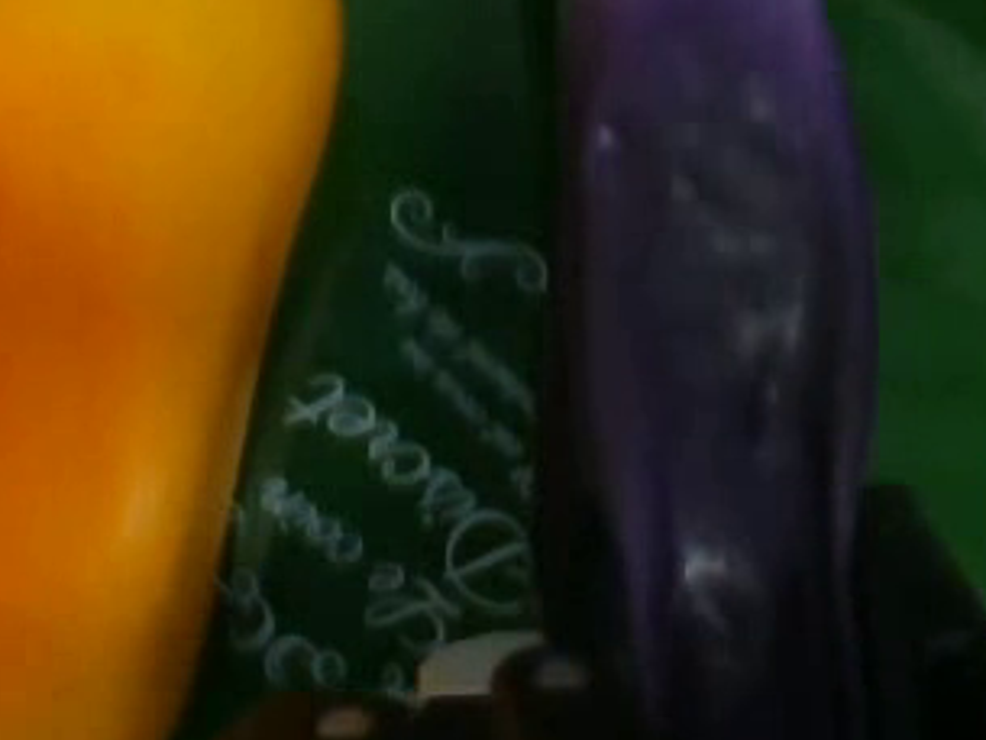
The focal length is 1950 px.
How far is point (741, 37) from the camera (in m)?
0.18
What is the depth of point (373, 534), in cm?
24.2
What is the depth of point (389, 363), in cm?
24.4
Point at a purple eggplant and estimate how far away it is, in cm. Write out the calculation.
Position in the image: (712, 211)
Edges: (562, 264), (875, 246)
Size in pixels = √((875 − 562)² + (264 − 246)²) = 314 px
Actual size ≈ 2.8 cm
Depth = focal length × actual size / size in pixels = 1950 × 2.8 / 314 = 17.4 cm
